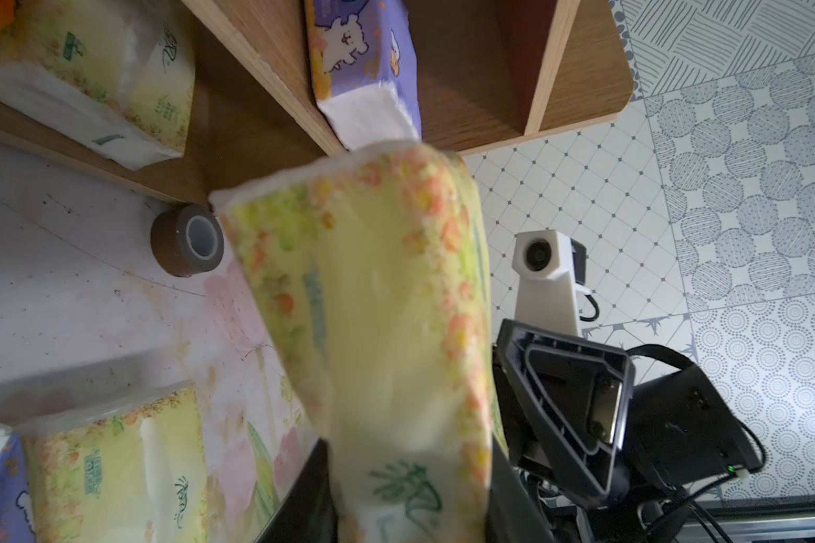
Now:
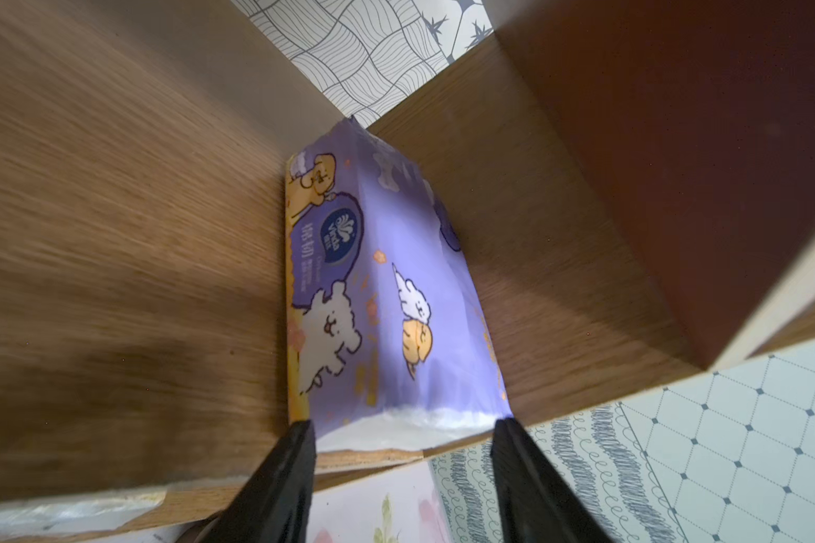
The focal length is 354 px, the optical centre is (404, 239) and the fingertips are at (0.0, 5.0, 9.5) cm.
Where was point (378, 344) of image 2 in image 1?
[380, 51]
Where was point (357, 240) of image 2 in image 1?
out of view
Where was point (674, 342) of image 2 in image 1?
[514, 121]
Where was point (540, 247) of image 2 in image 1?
[457, 62]
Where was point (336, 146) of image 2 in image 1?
out of view
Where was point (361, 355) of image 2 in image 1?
[367, 55]
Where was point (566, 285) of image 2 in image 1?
[467, 86]
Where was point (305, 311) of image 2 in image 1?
[327, 29]
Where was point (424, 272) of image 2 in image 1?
[399, 32]
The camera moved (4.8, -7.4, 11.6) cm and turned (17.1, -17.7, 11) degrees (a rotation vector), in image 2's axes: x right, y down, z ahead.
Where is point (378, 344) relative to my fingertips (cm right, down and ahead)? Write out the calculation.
Match in image 1: (380, 51)
Lens distortion: small, but non-square pixels can throw off triangulation
Estimated depth ≈ 11.6 cm
Right of the camera ≈ -0.9 cm
Down from the camera ≈ 3.2 cm
Offset = (right, down, depth) - fingertips = (-0.9, 3.2, 11.6) - (0.0, 5.0, 9.5) = (-0.9, -1.8, 2.1) cm
If I closed now, would that point be between the fingertips? no
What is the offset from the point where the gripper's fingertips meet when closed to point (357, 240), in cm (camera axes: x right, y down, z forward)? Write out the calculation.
Match in image 1: out of view, so can't triangulate
Estimated depth ≈ 13.9 cm
Right of the camera = (x - centre x) * depth / focal length = (357 - 404) * 13.9 / 354 = -1.8 cm
Down from the camera = (y - centre y) * depth / focal length = (240 - 239) * 13.9 / 354 = 0.0 cm
Offset = (right, down, depth) - fingertips = (-1.8, 0.0, 13.9) - (0.0, 5.0, 9.5) = (-1.8, -5.0, 4.4) cm
If I closed now, would that point be between the fingertips? no
